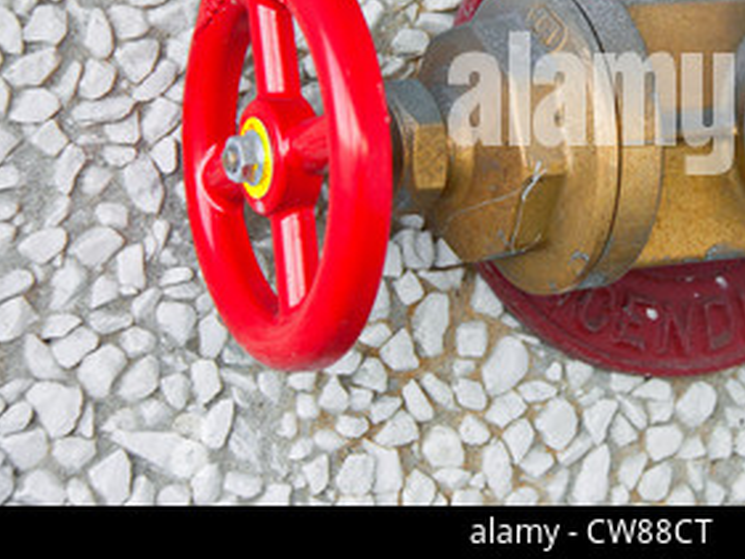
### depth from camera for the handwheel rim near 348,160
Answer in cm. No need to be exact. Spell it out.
Sixty centimetres

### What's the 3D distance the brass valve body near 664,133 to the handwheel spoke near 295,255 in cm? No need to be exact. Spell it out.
Thirteen centimetres

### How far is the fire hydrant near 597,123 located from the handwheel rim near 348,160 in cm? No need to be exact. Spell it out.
Ten centimetres

